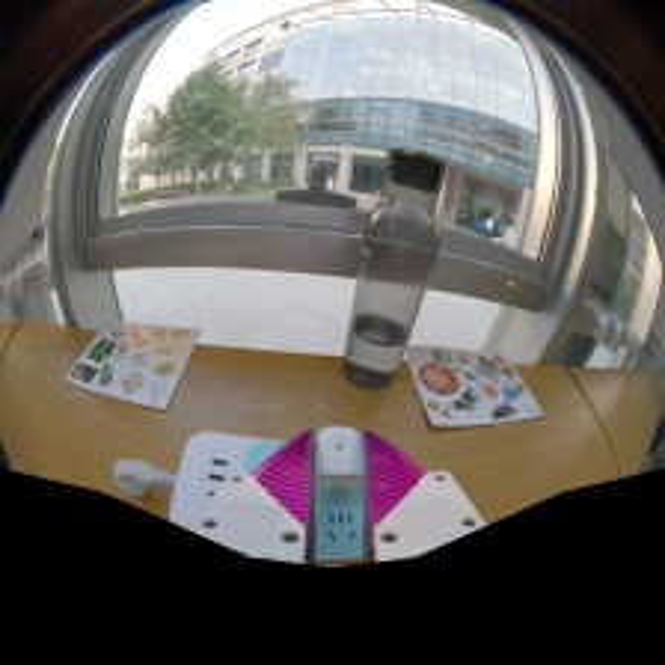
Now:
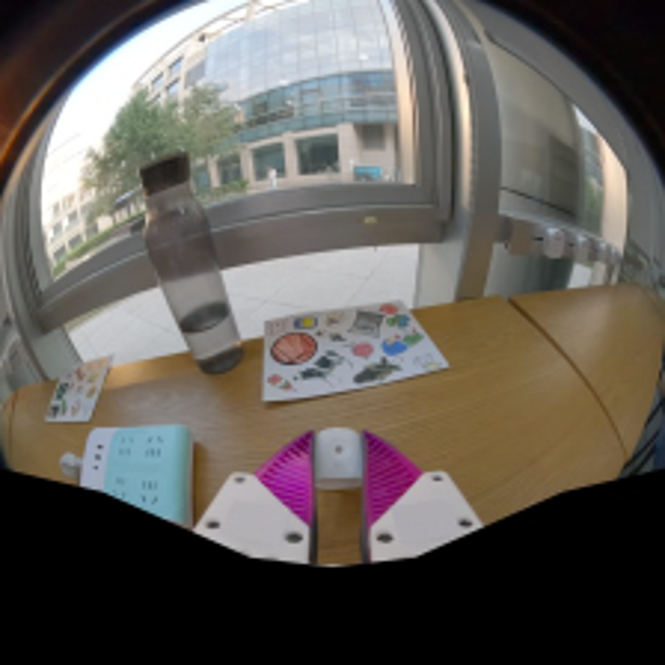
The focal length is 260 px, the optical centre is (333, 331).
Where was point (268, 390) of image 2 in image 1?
[432, 415]
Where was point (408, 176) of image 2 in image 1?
[531, 250]
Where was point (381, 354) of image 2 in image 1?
[503, 398]
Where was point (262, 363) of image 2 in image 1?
[416, 387]
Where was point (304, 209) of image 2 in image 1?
[465, 253]
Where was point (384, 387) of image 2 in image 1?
[511, 424]
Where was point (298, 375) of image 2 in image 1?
[451, 405]
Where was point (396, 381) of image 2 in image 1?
[517, 421]
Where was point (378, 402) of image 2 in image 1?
[509, 436]
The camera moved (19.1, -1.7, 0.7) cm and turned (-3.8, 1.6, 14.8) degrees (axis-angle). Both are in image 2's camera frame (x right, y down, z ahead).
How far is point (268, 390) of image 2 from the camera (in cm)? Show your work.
In image 1: (432, 415)
Lens distortion: too large to triangulate
Estimated depth ≈ 26.9 cm
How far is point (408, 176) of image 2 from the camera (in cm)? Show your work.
In image 1: (531, 250)
Lens distortion: too large to triangulate
Estimated depth ≈ 35.3 cm
